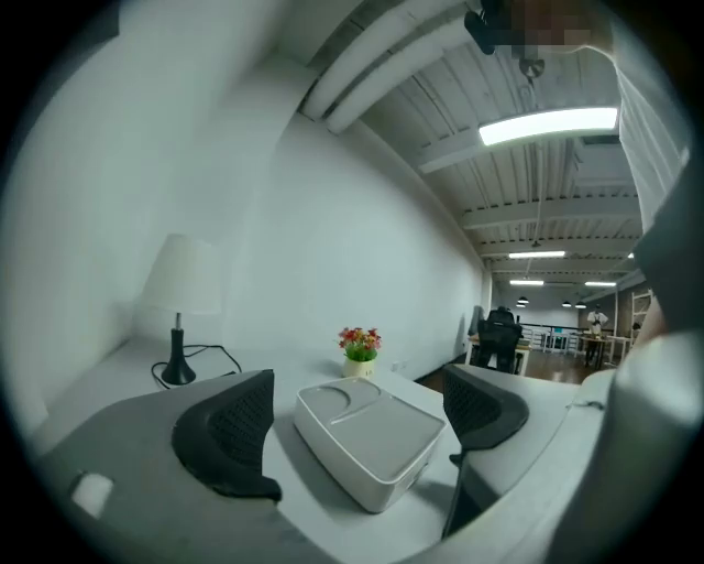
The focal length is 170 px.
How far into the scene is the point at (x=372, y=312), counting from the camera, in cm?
138.5

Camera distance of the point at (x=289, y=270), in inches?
37.8

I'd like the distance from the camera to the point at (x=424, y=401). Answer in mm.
448

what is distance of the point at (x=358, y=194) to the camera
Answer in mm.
1262

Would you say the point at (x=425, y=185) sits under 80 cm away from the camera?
Nope.

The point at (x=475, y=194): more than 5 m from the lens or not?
Nope.

